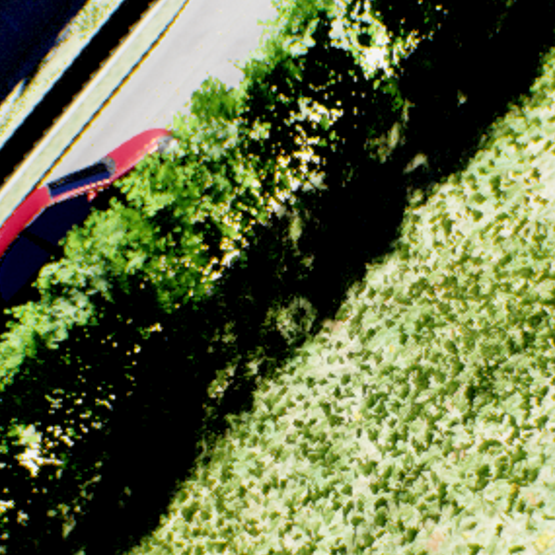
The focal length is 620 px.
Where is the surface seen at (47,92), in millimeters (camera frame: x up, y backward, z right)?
(5421, -21690, -6922)

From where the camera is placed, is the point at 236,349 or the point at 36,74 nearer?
the point at 236,349

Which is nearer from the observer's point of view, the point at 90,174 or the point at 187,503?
the point at 187,503

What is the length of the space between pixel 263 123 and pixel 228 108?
0.45m

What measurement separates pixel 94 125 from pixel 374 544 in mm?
16406

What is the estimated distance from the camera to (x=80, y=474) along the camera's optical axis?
25.8 ft

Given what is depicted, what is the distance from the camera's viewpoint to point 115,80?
19.5 metres

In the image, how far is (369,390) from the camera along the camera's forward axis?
558 centimetres

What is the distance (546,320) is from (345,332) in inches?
85.9

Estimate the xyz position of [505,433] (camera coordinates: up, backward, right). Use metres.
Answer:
(-1.18, -4.41, 1.72)

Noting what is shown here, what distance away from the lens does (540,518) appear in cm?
382

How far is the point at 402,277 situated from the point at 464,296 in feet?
2.85

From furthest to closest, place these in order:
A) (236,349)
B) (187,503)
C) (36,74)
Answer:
(36,74), (236,349), (187,503)

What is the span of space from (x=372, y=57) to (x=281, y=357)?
16.2 feet

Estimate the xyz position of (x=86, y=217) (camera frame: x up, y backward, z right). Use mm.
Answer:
(818, -10427, -2886)

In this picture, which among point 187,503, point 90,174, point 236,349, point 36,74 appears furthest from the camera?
point 36,74

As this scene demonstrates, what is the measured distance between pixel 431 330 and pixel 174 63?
13146 mm

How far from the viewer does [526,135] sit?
633 centimetres

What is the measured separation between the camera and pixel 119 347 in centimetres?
732

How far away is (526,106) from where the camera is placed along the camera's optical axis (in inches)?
260

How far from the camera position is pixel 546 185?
18.8 feet

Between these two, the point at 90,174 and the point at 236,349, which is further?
the point at 90,174

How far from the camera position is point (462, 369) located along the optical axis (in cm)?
505
